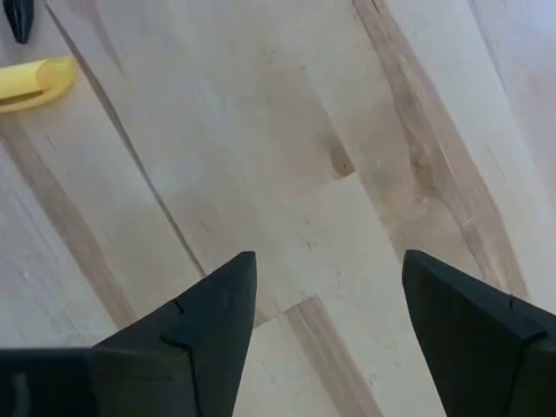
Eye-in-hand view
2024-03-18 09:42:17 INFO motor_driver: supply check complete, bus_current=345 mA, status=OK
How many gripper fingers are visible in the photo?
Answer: Two fingers.
Depth of the yellow pen @ <4, 86> from the viewer? (Unit: millimeters) Roughly is fine. Format: JSON
Answer: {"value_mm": 155}
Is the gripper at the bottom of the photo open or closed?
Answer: The gripper is open, with a clear gap between its two fingers.
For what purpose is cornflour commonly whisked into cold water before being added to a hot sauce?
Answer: It is mixed with cold water first so that it thickens the sauce without forming lumps.
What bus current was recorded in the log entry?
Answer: The recorded bus current was 345 mA.
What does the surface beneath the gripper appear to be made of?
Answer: The surface appears to be made of light-coloured wood.
